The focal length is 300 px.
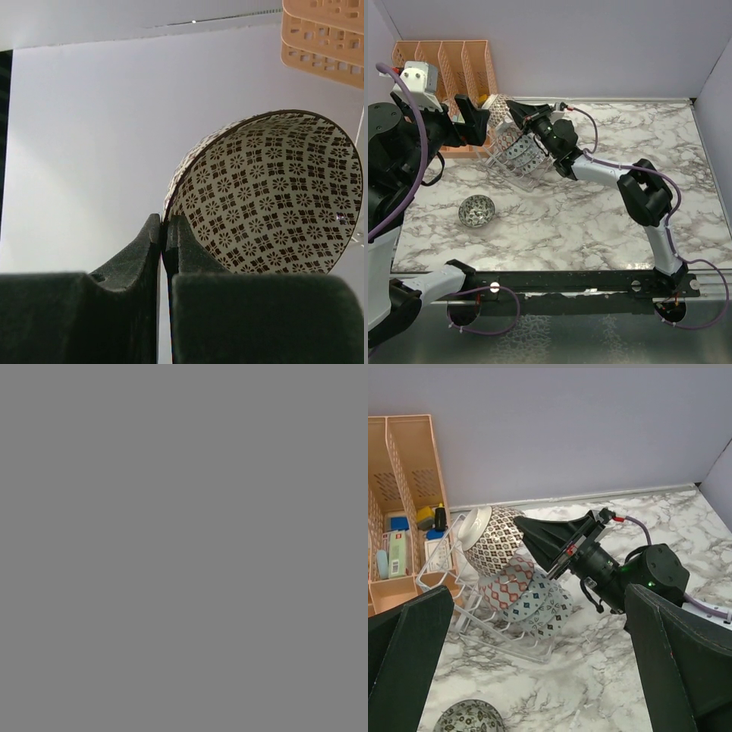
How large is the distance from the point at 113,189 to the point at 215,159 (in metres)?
0.499

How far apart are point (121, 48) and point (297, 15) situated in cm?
39.9

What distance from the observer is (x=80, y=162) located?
679 mm

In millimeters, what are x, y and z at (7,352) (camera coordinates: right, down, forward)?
(-17, 17, 29)

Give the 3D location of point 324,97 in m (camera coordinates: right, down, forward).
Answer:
(0.252, -0.148, 0.526)

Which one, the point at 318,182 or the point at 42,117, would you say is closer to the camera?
the point at 318,182

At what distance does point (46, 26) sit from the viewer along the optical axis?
613 mm

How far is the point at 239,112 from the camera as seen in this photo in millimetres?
572

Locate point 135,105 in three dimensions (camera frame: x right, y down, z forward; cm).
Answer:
(-10.0, -16.3, 64.0)

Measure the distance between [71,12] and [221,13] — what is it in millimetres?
284

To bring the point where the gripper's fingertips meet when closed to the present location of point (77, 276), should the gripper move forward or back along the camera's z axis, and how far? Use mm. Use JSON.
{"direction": "back", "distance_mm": 115}

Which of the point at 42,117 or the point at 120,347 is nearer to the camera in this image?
the point at 120,347

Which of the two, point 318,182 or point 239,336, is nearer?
point 239,336

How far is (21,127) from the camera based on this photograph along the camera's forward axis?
29.04 inches

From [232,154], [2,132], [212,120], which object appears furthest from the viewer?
[2,132]

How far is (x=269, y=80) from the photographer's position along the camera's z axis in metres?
0.556

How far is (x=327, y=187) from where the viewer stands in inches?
7.45

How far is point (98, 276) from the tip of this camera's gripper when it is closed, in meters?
0.076

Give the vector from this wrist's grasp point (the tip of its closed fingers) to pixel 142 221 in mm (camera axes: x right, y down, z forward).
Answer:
(-76, 65, 478)

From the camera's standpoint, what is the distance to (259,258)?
19.4cm

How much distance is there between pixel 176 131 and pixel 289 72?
0.240m

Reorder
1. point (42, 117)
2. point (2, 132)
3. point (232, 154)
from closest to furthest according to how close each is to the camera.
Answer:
point (232, 154) → point (42, 117) → point (2, 132)

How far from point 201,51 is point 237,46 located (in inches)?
2.85

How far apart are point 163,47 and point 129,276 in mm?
628

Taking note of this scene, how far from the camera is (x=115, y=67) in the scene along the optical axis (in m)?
0.658

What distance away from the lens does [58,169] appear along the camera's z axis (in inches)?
27.49

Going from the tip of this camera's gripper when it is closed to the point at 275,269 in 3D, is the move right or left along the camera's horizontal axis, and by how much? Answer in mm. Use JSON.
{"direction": "right", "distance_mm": 67}
